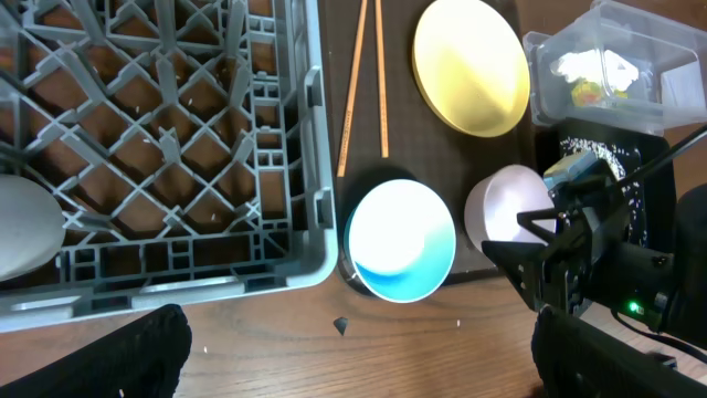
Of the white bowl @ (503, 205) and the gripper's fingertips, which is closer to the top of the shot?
The white bowl @ (503, 205).

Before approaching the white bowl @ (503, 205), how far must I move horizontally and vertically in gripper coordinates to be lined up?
17.6 centimeters right / 12.3 centimeters down.

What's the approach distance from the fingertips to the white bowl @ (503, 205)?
31.3 centimeters.

